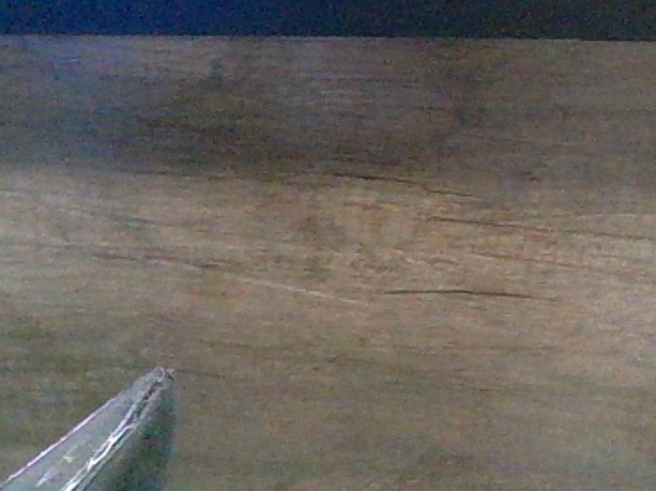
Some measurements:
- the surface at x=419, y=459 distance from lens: 12.8 inches
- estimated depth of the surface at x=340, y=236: 10.9 inches
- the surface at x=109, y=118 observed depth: 10.7 inches
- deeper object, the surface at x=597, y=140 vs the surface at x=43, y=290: the surface at x=43, y=290
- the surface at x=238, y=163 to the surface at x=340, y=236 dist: 1.9 inches
